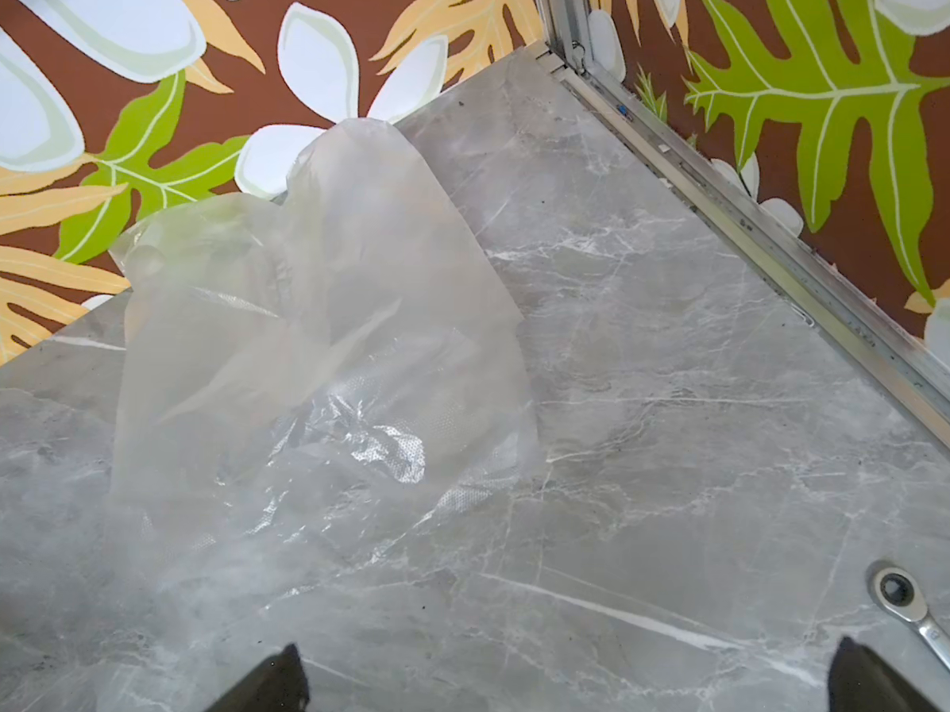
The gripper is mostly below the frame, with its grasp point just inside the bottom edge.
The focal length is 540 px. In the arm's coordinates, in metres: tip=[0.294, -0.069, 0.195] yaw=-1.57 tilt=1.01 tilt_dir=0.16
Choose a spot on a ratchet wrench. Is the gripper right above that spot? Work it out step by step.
Ratchet wrench: at (949, 648)
Going straight down, the gripper lands at: (647, 706)
Offset right in the image ≈ 0.132 m
Offset up in the image ≈ 0.022 m
Image right, in the arm's axes = (cos(yaw), sin(yaw)) = (cos(-1.57), sin(-1.57)) = (0.001, -1.000)
Image up, in the arm's axes = (-sin(yaw), cos(yaw)) = (1.000, 0.001)
Move = offset right × image right + offset up × image up = 0.132 × (0.001, -1.000) + 0.022 × (1.000, 0.001) = (0.022, -0.132) m
Goal = tip + move = (0.294, -0.069) + (0.022, -0.132) = (0.316, -0.201) m
Length of the move = √(0.022² + (-0.132)²) = 0.134 m
Lined up (within 0.02 m)? 0.134 ≥ 0.02, so no
